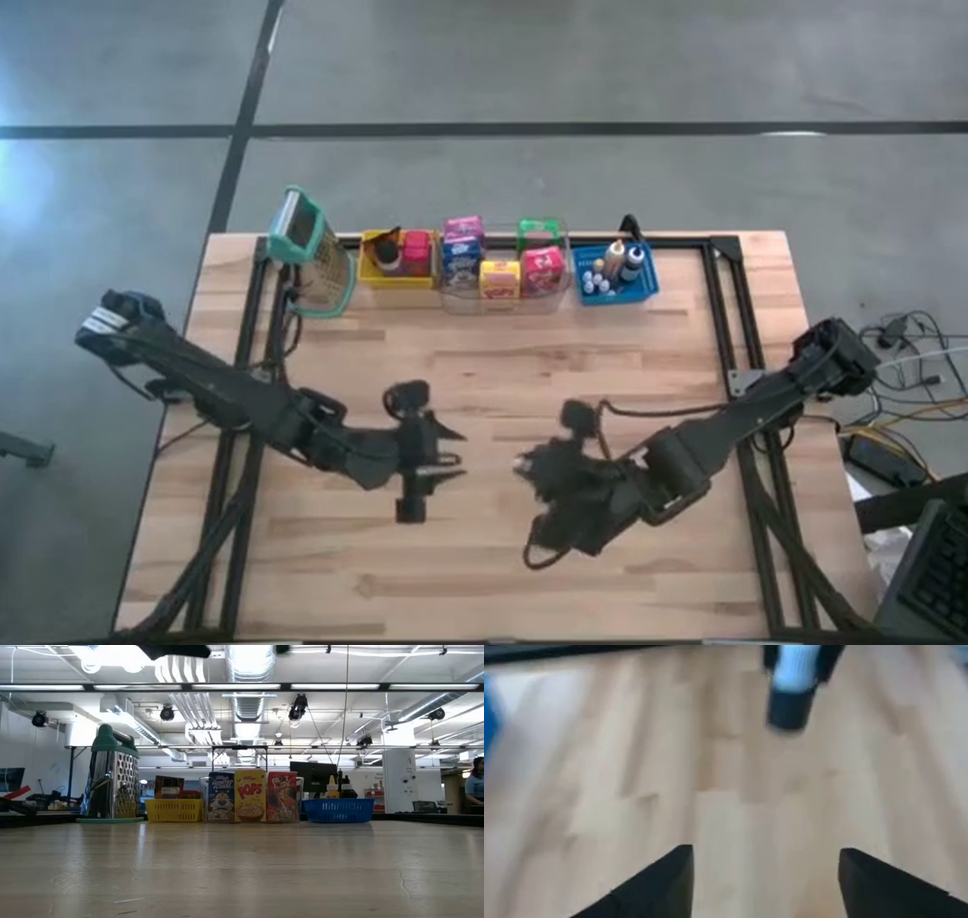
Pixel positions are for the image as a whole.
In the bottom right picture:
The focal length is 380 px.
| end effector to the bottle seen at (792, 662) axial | 4 centimeters |
